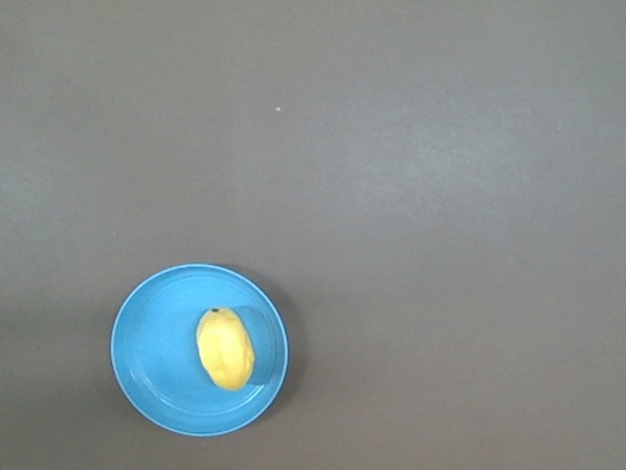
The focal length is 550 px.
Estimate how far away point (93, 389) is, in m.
0.632
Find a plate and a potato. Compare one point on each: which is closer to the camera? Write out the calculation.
Plate: pixel (156, 369), depth ≈ 62.2 cm
Potato: pixel (228, 348), depth ≈ 56.2 cm
Depths: 56.2 < 62.2
Answer: potato
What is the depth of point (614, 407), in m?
0.638
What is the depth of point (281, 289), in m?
0.619
